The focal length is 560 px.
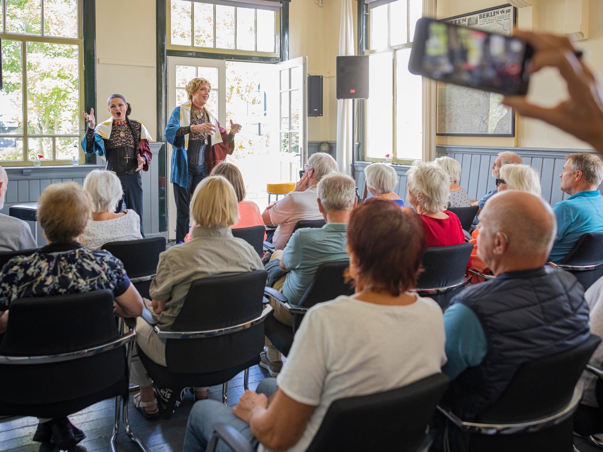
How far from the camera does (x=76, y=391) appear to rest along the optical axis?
6.68 feet

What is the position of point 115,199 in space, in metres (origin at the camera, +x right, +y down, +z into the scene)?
(-1.05, -0.15, 3.18)

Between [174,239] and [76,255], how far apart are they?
5535 millimetres

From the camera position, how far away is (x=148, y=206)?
7296 millimetres

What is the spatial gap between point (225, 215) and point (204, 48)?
5.77 metres

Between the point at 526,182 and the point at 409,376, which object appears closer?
the point at 409,376

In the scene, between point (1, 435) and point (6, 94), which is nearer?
point (1, 435)

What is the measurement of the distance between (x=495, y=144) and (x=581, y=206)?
298cm

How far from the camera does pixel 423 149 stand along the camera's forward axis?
6.80 meters

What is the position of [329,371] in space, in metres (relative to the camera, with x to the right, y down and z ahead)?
(0.06, 0.33, 1.28)

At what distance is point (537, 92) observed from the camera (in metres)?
0.83

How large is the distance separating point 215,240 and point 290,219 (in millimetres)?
1395

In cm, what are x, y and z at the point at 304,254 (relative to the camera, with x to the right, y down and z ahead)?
(1, 13, 264)

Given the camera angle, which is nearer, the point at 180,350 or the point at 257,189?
the point at 180,350

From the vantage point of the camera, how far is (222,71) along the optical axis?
25.3 feet

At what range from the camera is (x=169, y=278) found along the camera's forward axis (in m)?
2.29

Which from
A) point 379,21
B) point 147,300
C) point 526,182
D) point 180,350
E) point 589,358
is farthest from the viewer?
point 379,21

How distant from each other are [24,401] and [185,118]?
4109mm

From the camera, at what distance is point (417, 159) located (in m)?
7.27

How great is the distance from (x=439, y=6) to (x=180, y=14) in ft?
10.9

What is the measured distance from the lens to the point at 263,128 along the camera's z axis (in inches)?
461

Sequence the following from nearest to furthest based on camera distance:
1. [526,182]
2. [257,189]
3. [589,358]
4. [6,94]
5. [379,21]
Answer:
[589,358] → [526,182] → [6,94] → [379,21] → [257,189]

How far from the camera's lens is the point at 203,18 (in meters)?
7.54
